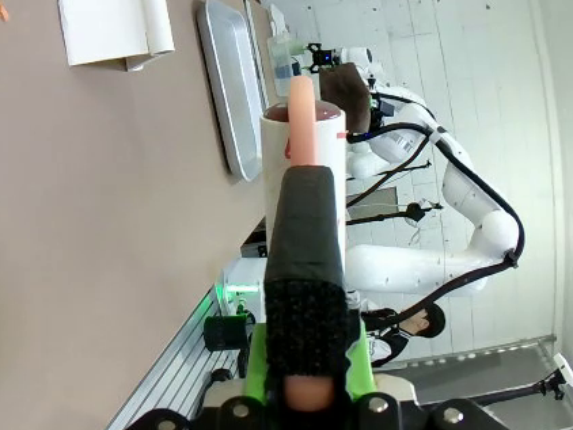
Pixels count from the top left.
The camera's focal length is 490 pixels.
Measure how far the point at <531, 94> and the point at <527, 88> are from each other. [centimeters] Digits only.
5.6

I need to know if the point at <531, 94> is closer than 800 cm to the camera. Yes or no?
Yes.

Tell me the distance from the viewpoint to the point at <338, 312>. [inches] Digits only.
4.4

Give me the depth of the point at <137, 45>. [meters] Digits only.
0.470

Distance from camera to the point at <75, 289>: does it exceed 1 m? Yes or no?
No.

